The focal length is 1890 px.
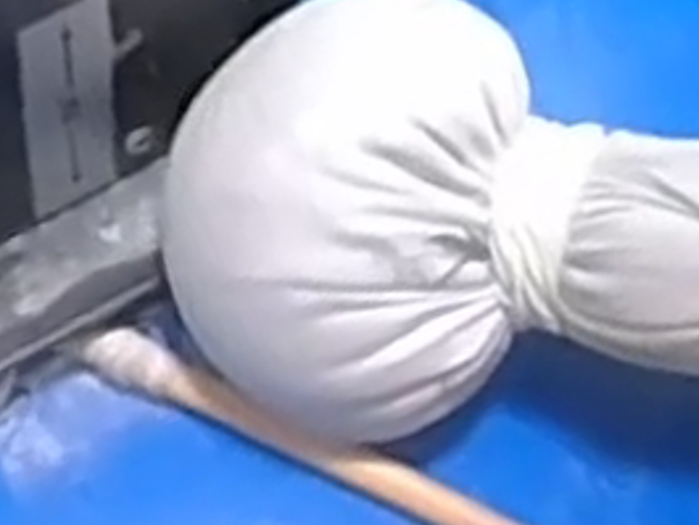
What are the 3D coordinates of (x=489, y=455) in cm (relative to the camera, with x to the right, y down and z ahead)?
(2.2, 3.1, 30.4)

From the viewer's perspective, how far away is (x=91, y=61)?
0.27m

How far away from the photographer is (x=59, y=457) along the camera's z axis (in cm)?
29.8

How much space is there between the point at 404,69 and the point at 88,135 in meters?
0.05

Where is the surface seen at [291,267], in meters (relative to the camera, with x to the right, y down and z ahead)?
(-0.008, 0.001, 0.270)

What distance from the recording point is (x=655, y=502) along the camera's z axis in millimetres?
301

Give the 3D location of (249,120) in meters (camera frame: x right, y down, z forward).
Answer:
(-0.015, -0.021, 0.273)

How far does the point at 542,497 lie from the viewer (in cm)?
30.2

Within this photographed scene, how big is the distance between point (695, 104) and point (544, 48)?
1.11 inches

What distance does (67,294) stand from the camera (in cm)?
29.6

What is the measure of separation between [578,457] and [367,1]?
0.08 metres

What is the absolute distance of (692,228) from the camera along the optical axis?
0.27 m

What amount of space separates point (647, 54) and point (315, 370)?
105 mm

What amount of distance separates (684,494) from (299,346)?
0.229ft

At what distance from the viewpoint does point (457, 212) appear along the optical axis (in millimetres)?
275

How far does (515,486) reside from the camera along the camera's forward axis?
0.30 m

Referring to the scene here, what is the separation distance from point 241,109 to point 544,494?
8.0cm

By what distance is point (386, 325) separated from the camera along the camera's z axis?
0.904 feet
